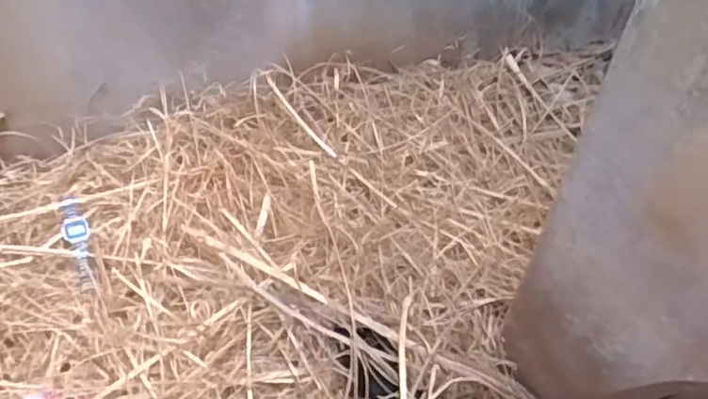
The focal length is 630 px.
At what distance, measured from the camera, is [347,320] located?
0.763 metres

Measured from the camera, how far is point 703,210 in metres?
0.492

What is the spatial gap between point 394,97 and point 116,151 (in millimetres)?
479

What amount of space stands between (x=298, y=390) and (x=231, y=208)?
28.8cm

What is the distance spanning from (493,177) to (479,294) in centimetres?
26.3

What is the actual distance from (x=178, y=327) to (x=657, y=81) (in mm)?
602

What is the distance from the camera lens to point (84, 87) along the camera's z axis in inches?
36.37

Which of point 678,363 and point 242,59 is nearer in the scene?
point 678,363

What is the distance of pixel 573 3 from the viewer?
1299 mm

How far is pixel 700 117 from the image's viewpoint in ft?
1.545

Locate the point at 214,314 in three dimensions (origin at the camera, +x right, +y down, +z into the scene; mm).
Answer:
(-176, 145, 793)

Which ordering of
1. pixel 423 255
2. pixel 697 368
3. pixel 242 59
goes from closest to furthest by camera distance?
1. pixel 697 368
2. pixel 423 255
3. pixel 242 59

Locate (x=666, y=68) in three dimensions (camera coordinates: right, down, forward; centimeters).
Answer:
(24.0, -10.1, 48.4)

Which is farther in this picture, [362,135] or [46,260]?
[362,135]

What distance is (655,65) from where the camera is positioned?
490 mm

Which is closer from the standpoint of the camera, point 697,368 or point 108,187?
point 697,368

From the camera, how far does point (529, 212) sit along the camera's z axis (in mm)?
1004

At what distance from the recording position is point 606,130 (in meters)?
0.554

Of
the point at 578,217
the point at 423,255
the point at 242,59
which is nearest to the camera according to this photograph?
the point at 578,217

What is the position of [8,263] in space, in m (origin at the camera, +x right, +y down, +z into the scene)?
(-0.451, 0.083, 0.821)

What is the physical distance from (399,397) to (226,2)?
61.8cm

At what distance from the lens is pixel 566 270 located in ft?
2.162

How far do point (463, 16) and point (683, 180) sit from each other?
755mm
